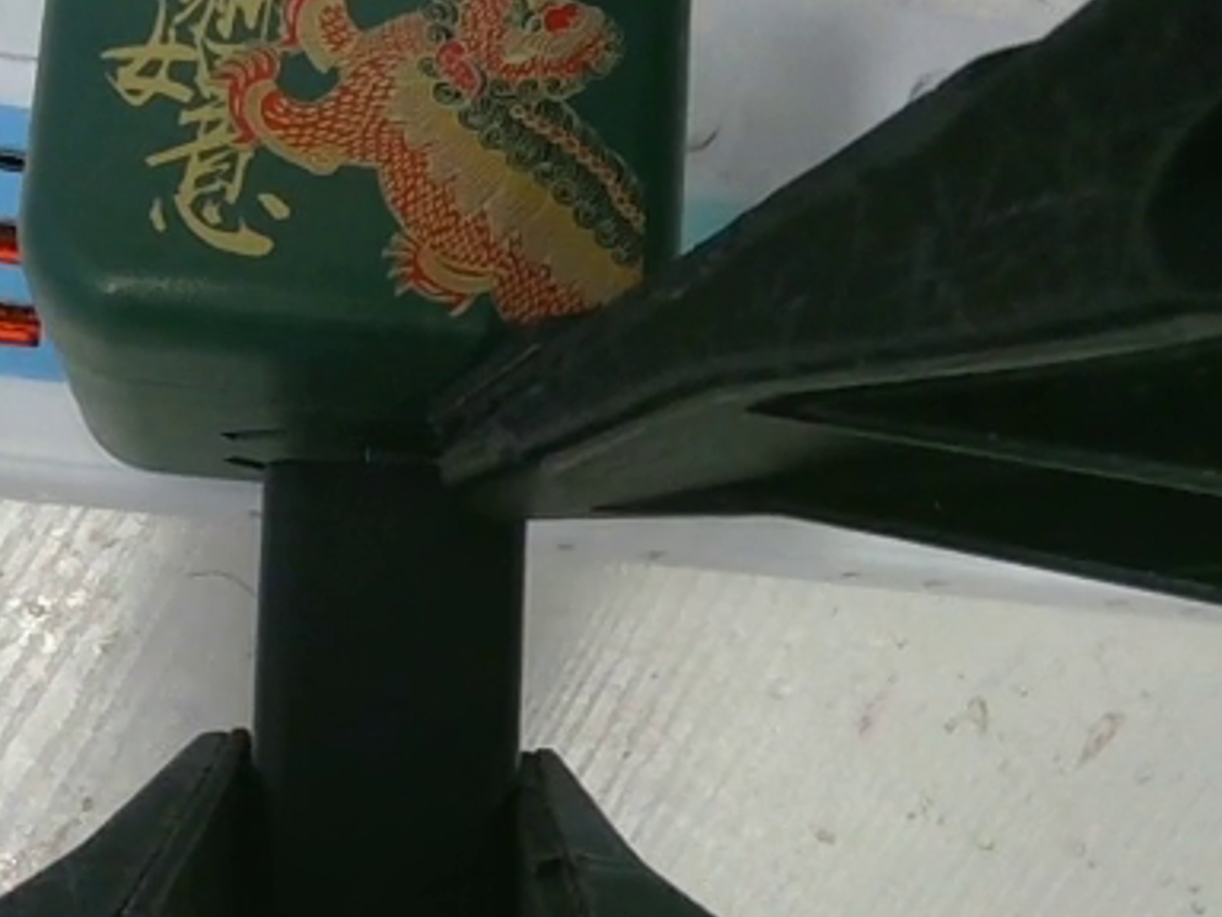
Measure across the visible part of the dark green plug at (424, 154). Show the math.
Physical span ≈ 5.4 cm
Endpoints: (33, 154), (679, 154)
Span in pixels = 679 - 33 = 646 px
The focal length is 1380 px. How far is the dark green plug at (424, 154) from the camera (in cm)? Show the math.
Depth = focal length × physical span / span in pixels = 1380 × 5.4 / 646 = 11.5 cm
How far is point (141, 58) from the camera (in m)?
0.113
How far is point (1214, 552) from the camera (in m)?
0.105
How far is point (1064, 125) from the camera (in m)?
0.063
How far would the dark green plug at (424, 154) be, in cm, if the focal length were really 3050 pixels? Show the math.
Depth = focal length × physical span / span in pixels = 3050 × 5.4 / 646 = 25.5 cm
